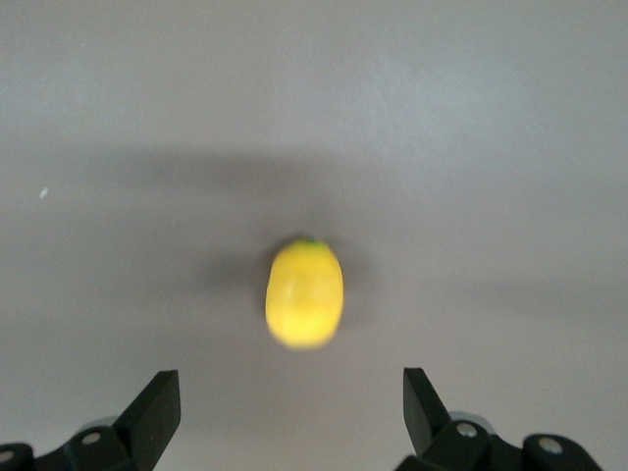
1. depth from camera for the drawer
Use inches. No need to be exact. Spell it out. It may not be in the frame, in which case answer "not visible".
not visible
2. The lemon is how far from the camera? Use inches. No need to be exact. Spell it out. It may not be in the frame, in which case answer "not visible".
Eleven inches
